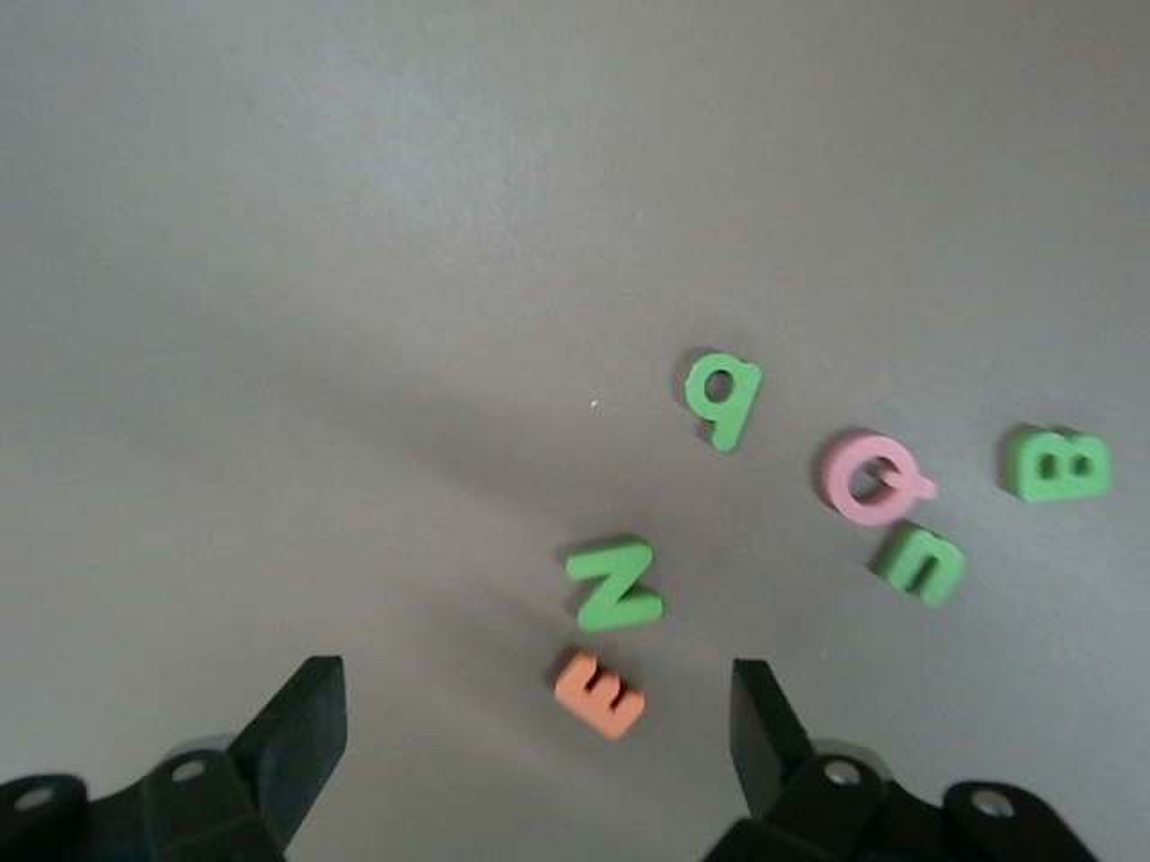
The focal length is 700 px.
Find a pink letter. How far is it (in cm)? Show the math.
Pixel: (908, 485)
Endpoints: (849, 439), (898, 518)
Size in the image = sqrt((898 - 849)**2 + (518 - 439)**2) = 93 px
True size ~ 3.5 cm
Depth = focal length * true size / size in the image = 700 * 3.5 / 93 = 26.3 cm
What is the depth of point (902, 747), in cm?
27.4
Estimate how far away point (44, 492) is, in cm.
25.8
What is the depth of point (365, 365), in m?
0.250
